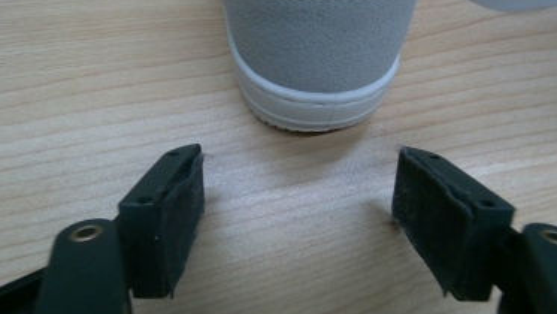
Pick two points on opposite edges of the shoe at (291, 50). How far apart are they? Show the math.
Physical span ≈ 5.2 cm
Edge pixels: (232, 50), (399, 50)
Apparent span = 399 - 232 = 167 px
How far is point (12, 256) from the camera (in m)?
0.10
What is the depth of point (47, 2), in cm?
15.2
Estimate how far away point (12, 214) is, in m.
0.10
